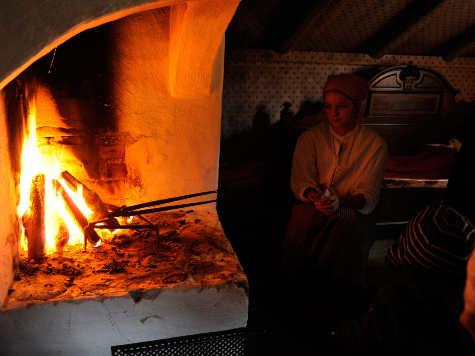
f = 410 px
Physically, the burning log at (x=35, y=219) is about 0.32 metres in length.
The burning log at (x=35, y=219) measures 0.09 metres across.
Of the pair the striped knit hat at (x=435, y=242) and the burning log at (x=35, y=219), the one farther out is the burning log.
